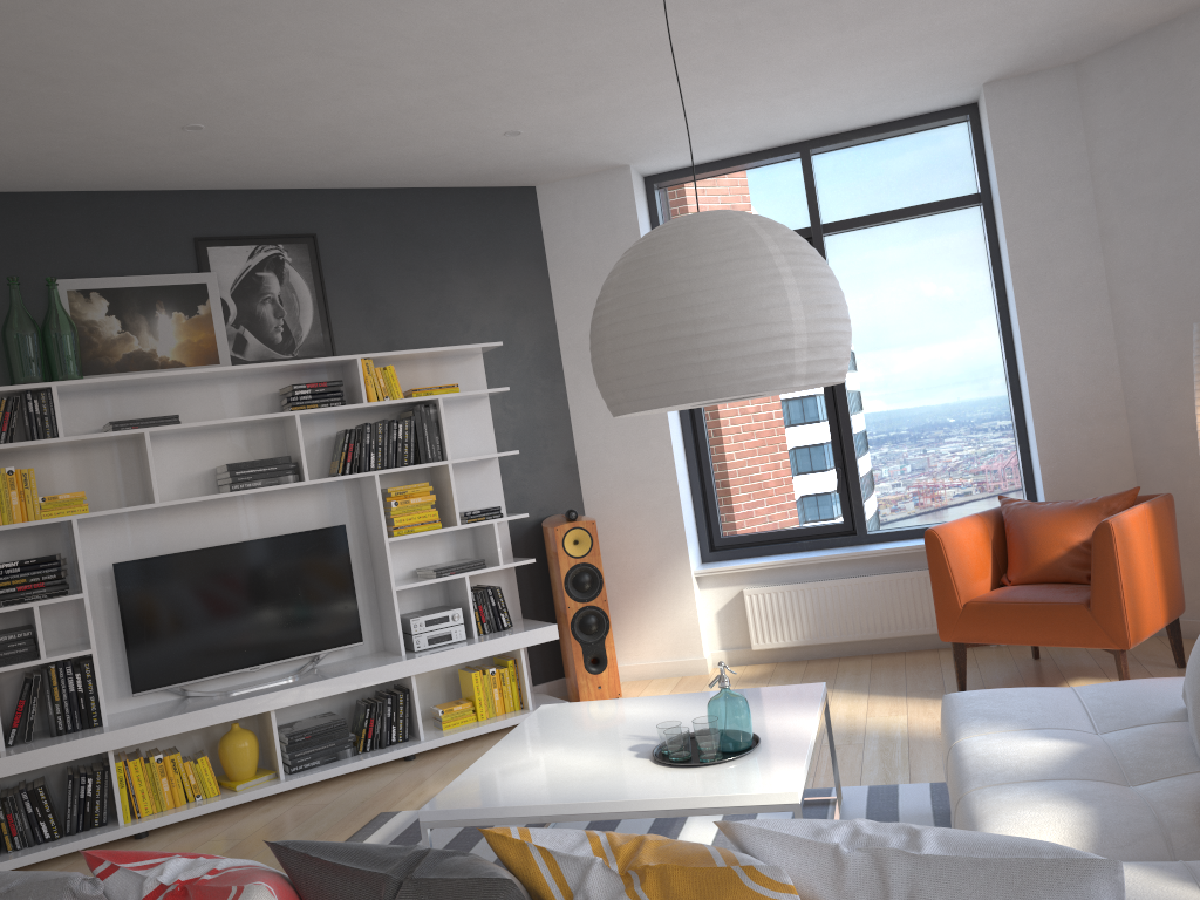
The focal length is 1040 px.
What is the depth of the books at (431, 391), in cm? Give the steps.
Edges: (403, 393), (459, 388)
Real size ~ 30.3 cm
Apparent size = sqrt((459 - 403)**2 + (393 - 388)**2) = 56 px
Depth = focal length * real size / apparent size = 1040 * 30.3 / 56 = 562.7 cm
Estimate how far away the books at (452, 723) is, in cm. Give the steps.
Edges: (434, 725), (476, 721)
Real size ~ 22.3 cm
Apparent size = sqrt((476 - 434)**2 + (725 - 721)**2) = 42 px
Depth = focal length * real size / apparent size = 1040 * 22.3 / 42 = 552.2 cm
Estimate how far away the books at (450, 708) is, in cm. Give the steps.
Edges: (432, 711), (473, 704)
Real size ~ 22.2 cm
Apparent size = sqrt((473 - 432)**2 + (711 - 704)**2) = 42 px
Depth = focal length * real size / apparent size = 1040 * 22.2 / 42 = 549.7 cm
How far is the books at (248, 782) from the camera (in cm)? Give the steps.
Edges: (219, 786), (276, 774)
Real size ~ 27.9 cm
Apparent size = sqrt((276 - 219)**2 + (786 - 774)**2) = 58 px
Depth = focal length * real size / apparent size = 1040 * 27.9 / 58 = 500.3 cm
